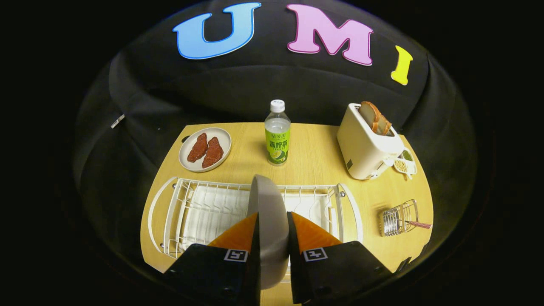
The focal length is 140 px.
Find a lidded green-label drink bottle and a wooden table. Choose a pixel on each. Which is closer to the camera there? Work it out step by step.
Lidded green-label drink bottle: at (277, 132), depth ≈ 30.6 cm
Wooden table: at (314, 157), depth ≈ 44.1 cm
Depths: 30.6 < 44.1
Answer: lidded green-label drink bottle
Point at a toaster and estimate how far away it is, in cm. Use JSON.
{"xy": [366, 147], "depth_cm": 28.7}
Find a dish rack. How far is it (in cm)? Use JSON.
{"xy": [187, 208], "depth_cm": 30.7}
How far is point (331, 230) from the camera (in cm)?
27.5
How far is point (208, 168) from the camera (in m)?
0.384
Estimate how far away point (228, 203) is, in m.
0.324
